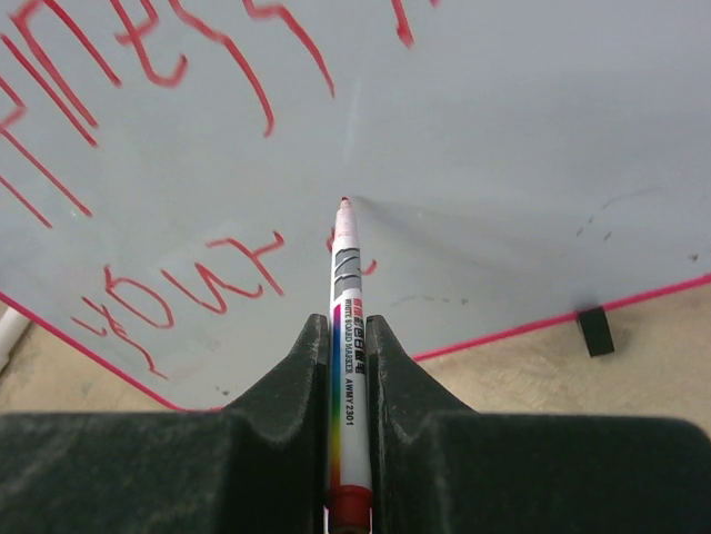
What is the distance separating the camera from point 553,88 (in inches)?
6.79

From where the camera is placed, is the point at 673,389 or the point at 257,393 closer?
the point at 257,393

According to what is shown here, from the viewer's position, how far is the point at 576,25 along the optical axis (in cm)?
15.7

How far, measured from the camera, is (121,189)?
0.22 m

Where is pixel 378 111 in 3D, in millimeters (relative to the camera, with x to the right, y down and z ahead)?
(9, -59, 184)

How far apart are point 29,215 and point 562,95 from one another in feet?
0.79

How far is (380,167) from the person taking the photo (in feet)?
0.66

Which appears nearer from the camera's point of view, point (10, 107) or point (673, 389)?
point (10, 107)

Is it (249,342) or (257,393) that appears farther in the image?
(249,342)

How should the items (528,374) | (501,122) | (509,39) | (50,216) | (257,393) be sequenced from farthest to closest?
(528,374), (50,216), (501,122), (509,39), (257,393)

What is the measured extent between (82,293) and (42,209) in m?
0.06

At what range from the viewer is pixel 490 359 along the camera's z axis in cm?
29.5

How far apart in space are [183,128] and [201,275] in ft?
0.28

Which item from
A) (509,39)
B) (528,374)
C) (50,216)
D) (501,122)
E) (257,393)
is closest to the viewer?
(257,393)

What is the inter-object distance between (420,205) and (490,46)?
7.1cm

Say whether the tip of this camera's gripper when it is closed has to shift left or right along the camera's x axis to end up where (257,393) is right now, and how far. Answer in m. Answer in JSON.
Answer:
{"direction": "left", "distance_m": 0.018}

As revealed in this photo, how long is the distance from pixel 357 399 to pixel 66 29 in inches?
6.50

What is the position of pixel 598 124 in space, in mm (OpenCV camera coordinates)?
(91, -54, 181)

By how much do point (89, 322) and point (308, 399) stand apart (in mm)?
242

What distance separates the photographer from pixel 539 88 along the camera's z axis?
0.567ft

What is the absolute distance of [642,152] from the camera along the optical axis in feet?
0.62

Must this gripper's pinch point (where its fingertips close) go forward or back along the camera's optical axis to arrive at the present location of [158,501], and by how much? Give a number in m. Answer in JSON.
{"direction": "back", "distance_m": 0.113}

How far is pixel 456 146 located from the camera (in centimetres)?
19.2

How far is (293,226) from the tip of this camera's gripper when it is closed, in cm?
9.5

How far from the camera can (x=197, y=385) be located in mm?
330

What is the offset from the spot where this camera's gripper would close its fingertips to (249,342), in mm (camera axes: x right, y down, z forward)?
(-62, 17, 145)

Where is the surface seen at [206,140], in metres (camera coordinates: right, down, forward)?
(-0.061, -0.051, 0.197)
